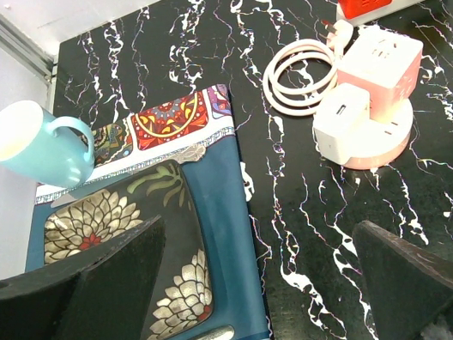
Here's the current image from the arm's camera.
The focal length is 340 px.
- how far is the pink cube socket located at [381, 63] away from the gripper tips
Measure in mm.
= 228
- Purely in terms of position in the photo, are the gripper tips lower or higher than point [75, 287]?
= higher
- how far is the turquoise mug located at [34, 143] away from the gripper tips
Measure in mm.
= 340
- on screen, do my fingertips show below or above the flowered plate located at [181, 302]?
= above
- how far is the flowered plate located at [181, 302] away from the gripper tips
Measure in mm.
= 229
